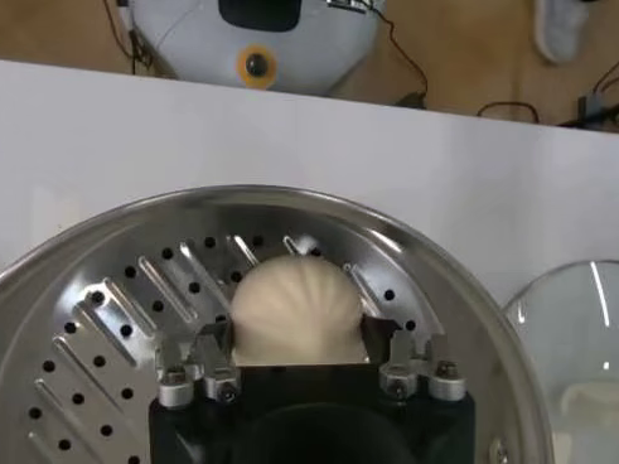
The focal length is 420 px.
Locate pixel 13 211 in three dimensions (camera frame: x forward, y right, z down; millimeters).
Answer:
(349, -260, -18)

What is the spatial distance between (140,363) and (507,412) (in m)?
0.203

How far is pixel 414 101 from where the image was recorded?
123.8 centimetres

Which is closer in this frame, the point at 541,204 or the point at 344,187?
the point at 344,187

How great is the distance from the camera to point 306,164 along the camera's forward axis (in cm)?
40.2

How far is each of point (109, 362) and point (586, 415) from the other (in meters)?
0.449

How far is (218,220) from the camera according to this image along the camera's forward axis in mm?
237

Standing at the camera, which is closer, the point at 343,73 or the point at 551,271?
the point at 551,271

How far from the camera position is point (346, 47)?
3.023 feet

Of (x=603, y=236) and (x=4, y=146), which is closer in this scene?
(x=4, y=146)

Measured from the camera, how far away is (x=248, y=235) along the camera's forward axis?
0.244 m

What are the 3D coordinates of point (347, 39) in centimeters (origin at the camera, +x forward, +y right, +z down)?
(91.8, 8.1, -42.0)

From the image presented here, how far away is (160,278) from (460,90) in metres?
1.256

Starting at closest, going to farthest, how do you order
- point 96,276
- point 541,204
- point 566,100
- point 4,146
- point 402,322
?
point 96,276, point 402,322, point 4,146, point 541,204, point 566,100

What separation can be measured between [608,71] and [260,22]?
1188 mm

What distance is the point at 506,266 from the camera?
1.490ft

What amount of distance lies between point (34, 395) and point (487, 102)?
1368 millimetres

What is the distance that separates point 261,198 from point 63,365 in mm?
157

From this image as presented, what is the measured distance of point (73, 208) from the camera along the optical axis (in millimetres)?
360

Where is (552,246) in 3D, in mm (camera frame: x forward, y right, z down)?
(464, 265, 16)

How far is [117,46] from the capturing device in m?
1.032

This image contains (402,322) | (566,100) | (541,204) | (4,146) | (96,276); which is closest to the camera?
(96,276)

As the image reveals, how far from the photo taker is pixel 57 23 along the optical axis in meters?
1.000
